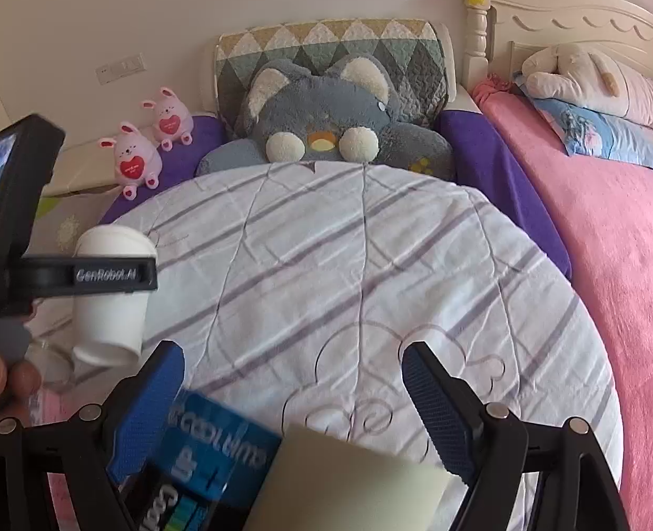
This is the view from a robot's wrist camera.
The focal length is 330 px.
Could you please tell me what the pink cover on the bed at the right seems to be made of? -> It seems to be made of a soft, plush fabric.
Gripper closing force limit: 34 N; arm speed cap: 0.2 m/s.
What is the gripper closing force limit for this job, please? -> The gripper closing force limit is 34 N.
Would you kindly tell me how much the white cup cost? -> I'm sorry, but the photo doesn't show what the white cup cost, so I can't tell.
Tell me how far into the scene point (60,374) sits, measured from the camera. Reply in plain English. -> Point (60,374) sits about 16.5 centimetres away.
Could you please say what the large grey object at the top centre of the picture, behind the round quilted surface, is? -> It is a large grey plush toy animal with big ears.
